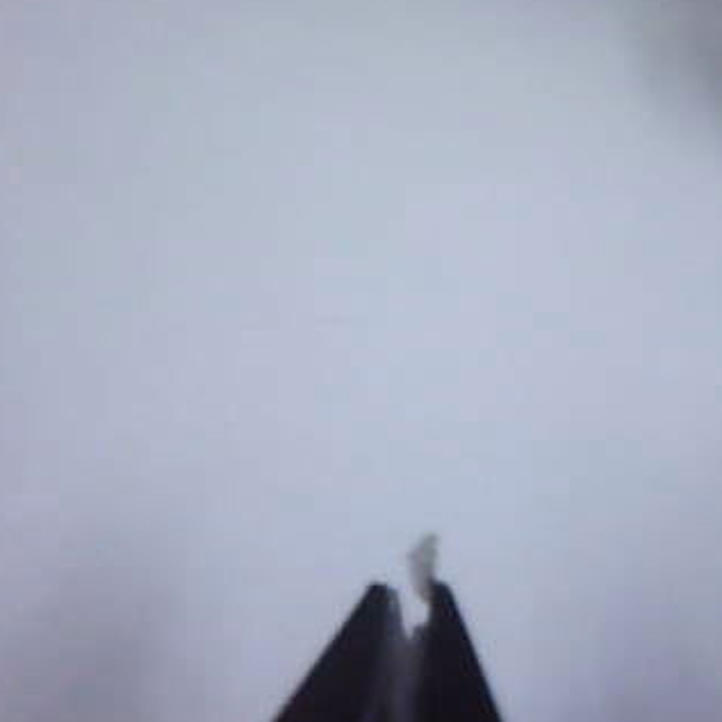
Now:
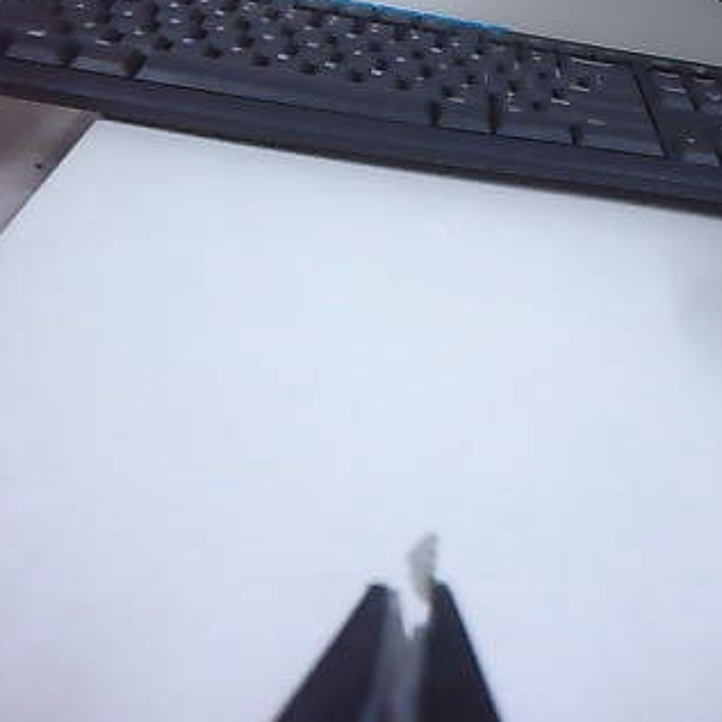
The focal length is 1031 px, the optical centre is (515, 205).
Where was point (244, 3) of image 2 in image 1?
out of view
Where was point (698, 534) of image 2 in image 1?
[656, 281]
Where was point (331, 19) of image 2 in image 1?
out of view
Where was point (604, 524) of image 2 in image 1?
[559, 274]
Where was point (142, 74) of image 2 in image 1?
out of view
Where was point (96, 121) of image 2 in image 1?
out of view
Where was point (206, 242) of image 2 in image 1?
out of view
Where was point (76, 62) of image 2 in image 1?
out of view
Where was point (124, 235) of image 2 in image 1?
out of view
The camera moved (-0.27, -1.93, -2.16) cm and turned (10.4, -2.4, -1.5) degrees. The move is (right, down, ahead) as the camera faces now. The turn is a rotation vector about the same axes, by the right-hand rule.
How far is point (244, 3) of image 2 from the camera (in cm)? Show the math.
Match in image 1: out of view, so can't triangulate
Depth ≈ 46.1 cm
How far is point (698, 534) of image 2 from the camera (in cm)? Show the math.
Match in image 1: (656, 281)
Lens distortion: small
Corrected for the turn = (656, 281) rotated by (-10.4, 2.4, 1.5) degrees = (701, 480)
Disparity in y = 480 − 534 = -54 px
Pixels from centre = 480 − 205 = 275 px
Depth = (focal length × move down − pixels from centre × move ahead) / disparity = (1031 × (-1.93) − 275 × (-2.16)) / (-54) = (-1989.83 − (-594)) / (-54) = -1395.83 / (-54) = 25.8 cm
